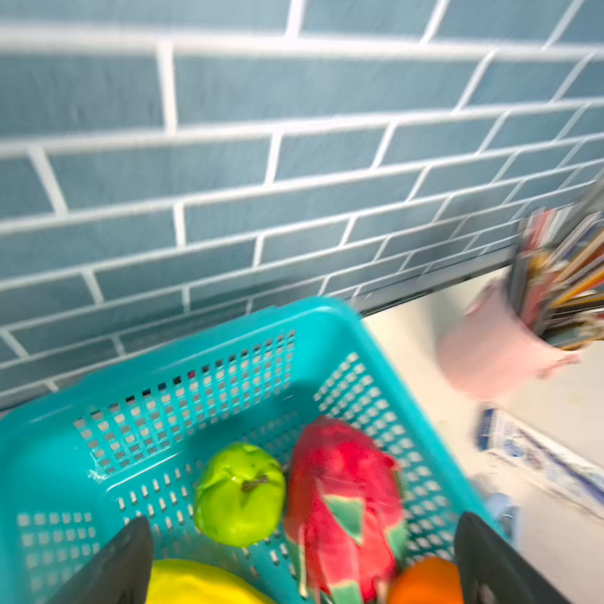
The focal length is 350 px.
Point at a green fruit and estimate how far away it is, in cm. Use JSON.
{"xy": [243, 485], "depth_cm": 24.6}
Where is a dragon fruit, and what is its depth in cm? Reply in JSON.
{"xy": [343, 522], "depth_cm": 22.1}
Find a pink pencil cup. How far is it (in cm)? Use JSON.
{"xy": [493, 354], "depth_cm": 34.5}
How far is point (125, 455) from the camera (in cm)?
27.0
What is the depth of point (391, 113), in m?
0.239
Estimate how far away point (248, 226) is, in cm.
26.3
